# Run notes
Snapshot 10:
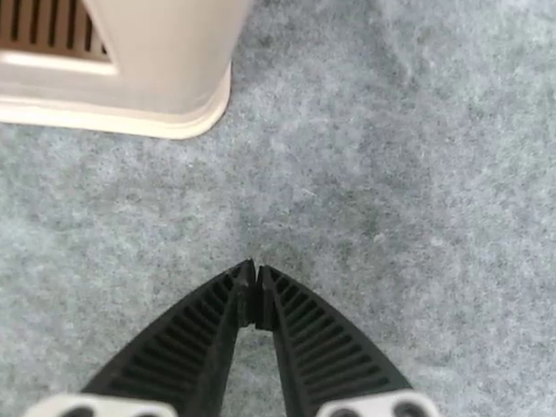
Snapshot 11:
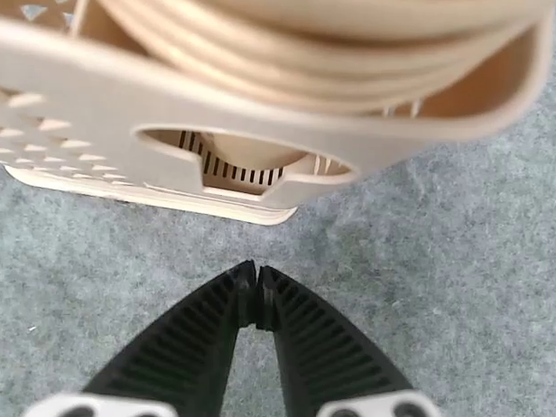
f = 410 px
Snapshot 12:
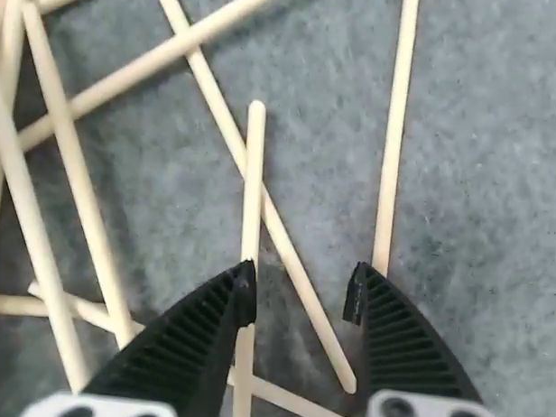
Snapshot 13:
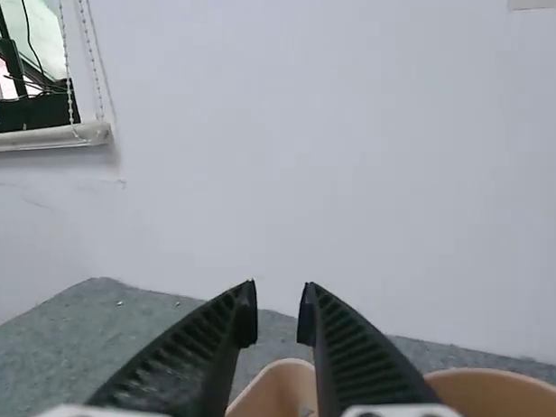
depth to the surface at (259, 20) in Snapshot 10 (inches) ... 6
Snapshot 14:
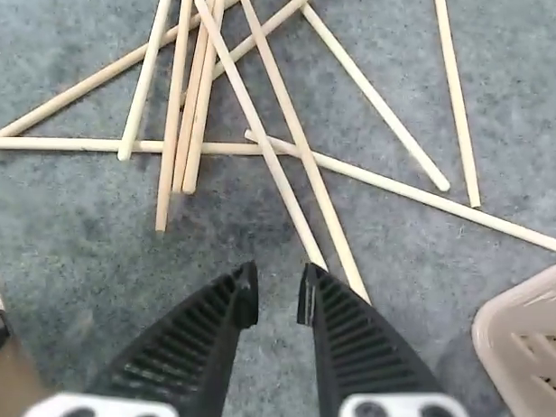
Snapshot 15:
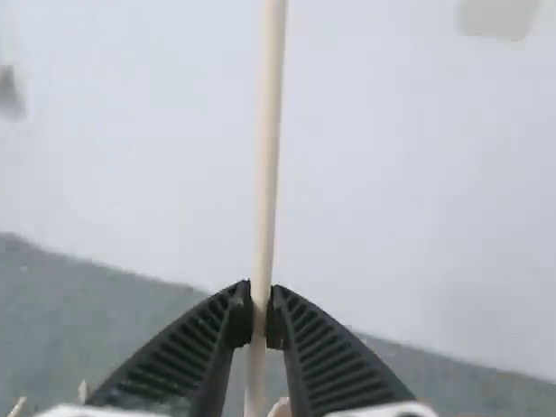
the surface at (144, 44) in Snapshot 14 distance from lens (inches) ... 9
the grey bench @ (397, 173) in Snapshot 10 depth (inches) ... 6
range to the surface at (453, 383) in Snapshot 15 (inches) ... 17
